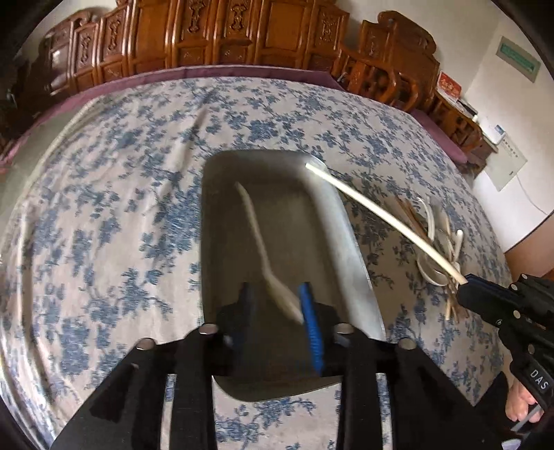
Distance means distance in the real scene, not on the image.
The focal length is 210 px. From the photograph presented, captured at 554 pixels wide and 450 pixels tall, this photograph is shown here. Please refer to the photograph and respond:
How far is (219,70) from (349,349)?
1082 millimetres

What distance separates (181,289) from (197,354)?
12.4cm

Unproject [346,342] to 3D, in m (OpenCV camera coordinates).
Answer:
(0.027, 0.041, 0.071)

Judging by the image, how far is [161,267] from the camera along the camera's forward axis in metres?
0.18

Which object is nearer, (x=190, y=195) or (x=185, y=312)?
(x=185, y=312)

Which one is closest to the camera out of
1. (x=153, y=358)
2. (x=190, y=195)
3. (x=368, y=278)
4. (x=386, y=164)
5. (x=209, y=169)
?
(x=153, y=358)

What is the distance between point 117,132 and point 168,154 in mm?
154

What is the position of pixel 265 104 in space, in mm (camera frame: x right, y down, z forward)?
(-23, -262, 368)

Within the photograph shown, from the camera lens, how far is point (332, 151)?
1.045 ft

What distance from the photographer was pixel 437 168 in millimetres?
396

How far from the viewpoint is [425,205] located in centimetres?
27.1

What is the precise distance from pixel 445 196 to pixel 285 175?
0.36 meters

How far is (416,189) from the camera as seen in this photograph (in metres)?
0.32

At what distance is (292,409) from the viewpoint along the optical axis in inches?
5.34

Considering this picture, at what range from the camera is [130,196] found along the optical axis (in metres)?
0.21

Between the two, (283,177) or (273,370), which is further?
(283,177)

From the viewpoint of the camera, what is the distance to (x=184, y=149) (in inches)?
10.38

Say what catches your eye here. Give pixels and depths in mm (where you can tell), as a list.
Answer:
- white plastic spoon (263, 249): 205 mm
- chopstick (381, 214)
- grey metal tray (221, 242): 200 mm
